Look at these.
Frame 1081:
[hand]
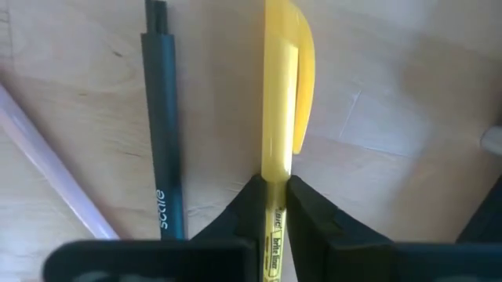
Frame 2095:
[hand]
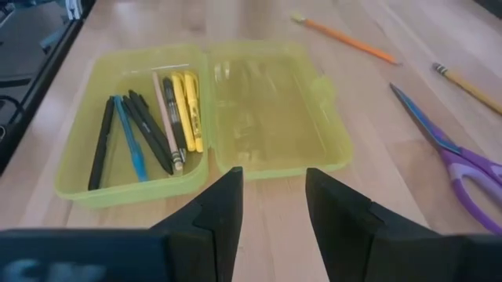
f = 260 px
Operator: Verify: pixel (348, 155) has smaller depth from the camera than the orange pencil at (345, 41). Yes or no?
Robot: yes
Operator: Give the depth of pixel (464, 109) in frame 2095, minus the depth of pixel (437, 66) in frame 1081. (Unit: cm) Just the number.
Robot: 21
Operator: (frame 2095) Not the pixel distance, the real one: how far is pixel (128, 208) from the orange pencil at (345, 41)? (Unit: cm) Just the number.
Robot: 37
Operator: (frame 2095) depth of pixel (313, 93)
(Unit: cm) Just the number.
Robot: 32
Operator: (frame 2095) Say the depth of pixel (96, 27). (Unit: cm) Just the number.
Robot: 47
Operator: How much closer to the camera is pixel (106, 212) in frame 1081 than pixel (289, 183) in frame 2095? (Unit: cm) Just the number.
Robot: 15
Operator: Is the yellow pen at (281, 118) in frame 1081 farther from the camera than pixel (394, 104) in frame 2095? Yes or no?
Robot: no
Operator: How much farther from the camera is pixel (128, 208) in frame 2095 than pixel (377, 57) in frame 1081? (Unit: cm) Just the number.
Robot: 15
